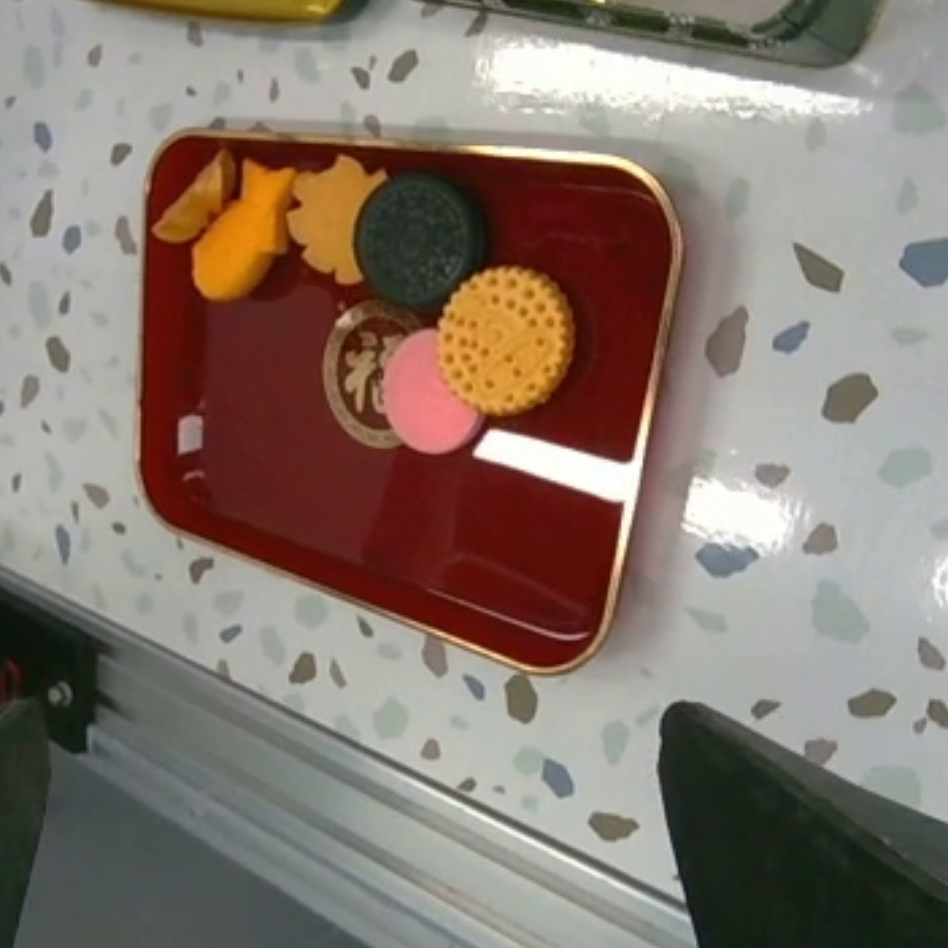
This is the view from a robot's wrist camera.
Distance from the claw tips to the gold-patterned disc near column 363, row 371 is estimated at 11.0 inches.
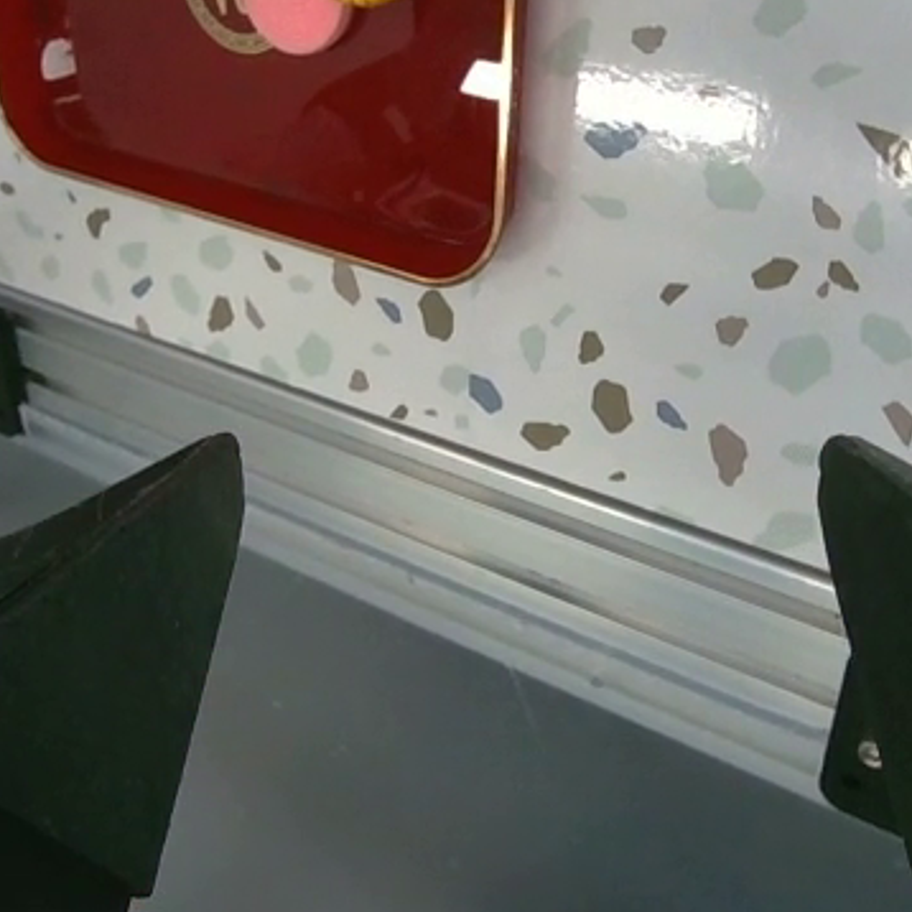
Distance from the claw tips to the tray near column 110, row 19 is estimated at 12.3 inches.
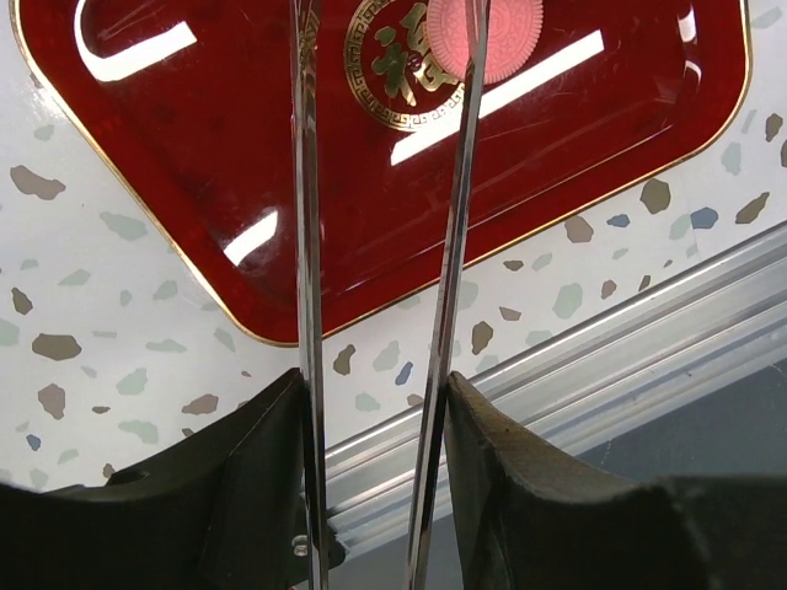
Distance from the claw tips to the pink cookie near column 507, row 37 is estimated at 5.4 inches.
